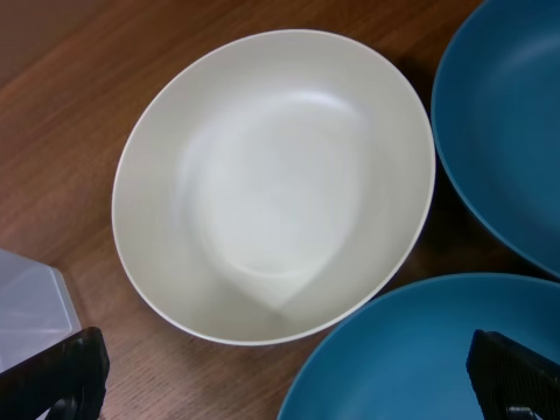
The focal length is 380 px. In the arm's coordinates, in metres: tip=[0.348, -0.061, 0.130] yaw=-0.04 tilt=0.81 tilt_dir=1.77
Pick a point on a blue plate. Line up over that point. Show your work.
Blue plate: at (385, 371)
Spot straight below the gripper: (348, 347)
Gap right in the picture ≈ 0.017 m
Gap up in the picture ≈ -0.012 m
Picture right, in the arm's axes = (cos(yaw), sin(yaw)) = (cos(-0.04), sin(-0.04)) = (0.999, -0.040)
Picture up, in the arm's axes = (-sin(yaw), cos(yaw)) = (0.040, 0.999)
Move = gap right × picture right + gap up × picture up = 0.017 × (0.999, -0.040) + (-0.012) × (0.040, 0.999) = (0.017, -0.013) m
Goal = tip + move = (0.348, -0.061) + (0.017, -0.013) = (0.365, -0.074) m
Length of the move = √(0.017² + (-0.013)²) = 0.021 m
Lined up to begin with (within 0.02 m)? 0.021 ≥ 0.02, so no
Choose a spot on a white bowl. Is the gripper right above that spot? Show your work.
White bowl: at (275, 170)
Spot straight below the gripper: (348, 347)
Gap right in the picture ≈ -0.053 m
Gap up in the picture ≈ 0.121 m
Picture right, in the arm's axes = (cos(yaw), sin(yaw)) = (cos(-0.04), sin(-0.04)) = (0.999, -0.040)
Picture up, in the arm's axes = (-sin(yaw), cos(yaw)) = (0.040, 0.999)
Move = gap right × picture right + gap up × picture up = -0.053 × (0.999, -0.040) + 0.121 × (0.040, 0.999) = (-0.048, 0.123) m
Goal = tip + move = (0.348, -0.061) + (-0.048, 0.123) = (0.300, 0.062) m
Length of the move = √((-0.048)² + 0.123²) = 0.132 m
Lined up (within 0.02 m)? 0.132 ≥ 0.02, so no
